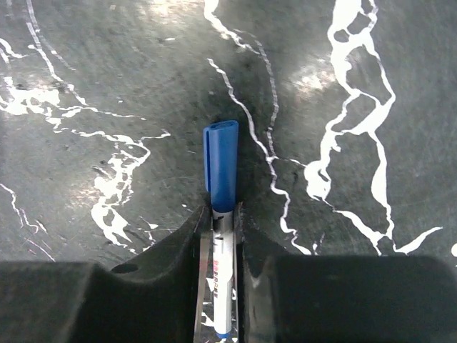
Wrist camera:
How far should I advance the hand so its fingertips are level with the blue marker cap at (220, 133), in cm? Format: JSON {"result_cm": 0.8}
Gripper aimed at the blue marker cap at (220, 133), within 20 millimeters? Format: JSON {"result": false}
